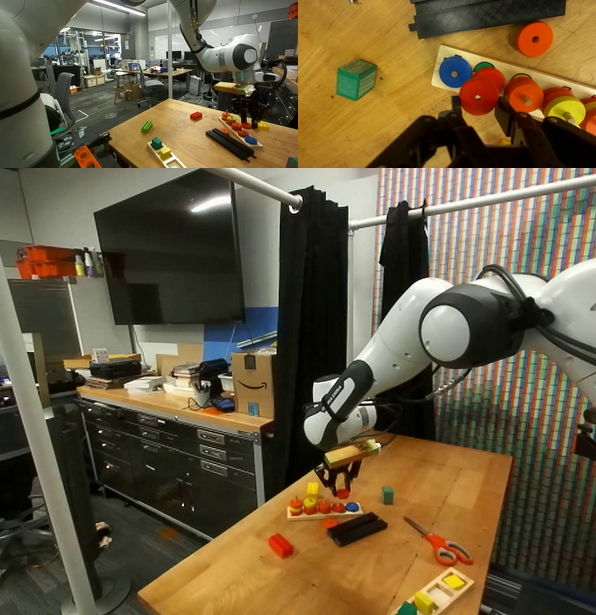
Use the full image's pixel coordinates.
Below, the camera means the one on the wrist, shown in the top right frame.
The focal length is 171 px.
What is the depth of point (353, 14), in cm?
20.7
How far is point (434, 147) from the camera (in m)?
0.120
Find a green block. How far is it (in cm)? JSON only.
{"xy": [348, 84], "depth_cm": 20.0}
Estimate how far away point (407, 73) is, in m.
0.230
